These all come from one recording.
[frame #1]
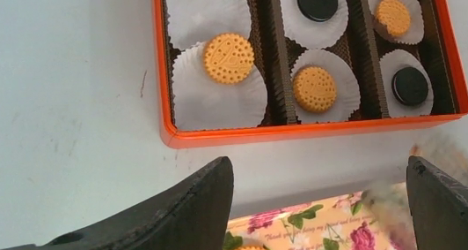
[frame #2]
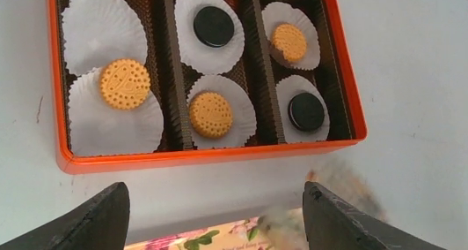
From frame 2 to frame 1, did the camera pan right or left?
left
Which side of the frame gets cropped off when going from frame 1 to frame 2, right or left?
left
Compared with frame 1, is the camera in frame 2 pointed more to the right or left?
right
